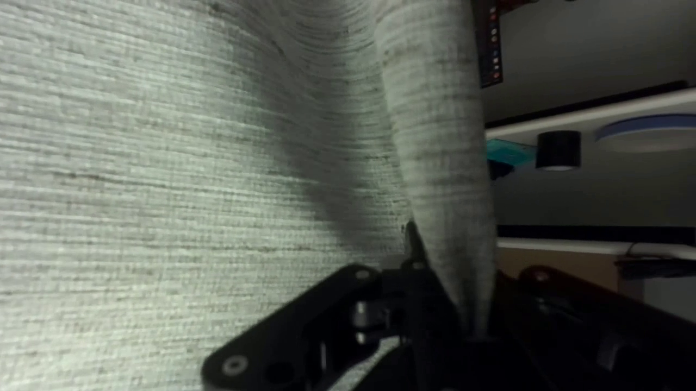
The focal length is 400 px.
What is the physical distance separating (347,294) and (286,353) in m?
0.026

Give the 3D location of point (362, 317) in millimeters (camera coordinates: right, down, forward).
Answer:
(4, 36, 121)

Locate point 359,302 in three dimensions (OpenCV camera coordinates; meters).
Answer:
(0.002, 0.030, 0.113)

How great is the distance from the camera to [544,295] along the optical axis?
11.5 cm

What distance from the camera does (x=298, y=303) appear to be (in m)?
0.107

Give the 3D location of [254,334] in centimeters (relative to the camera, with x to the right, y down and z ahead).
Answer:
(-2.3, 3.3, 9.5)

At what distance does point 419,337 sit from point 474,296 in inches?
1.21

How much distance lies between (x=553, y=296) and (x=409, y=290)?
4.1 cm

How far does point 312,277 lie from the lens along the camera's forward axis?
185 mm

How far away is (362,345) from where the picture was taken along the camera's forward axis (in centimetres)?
12.3

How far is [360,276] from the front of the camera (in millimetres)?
119

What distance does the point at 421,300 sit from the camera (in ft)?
0.332

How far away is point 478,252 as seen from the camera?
0.128 m

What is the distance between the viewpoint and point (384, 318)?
0.407ft

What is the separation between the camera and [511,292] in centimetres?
10.5
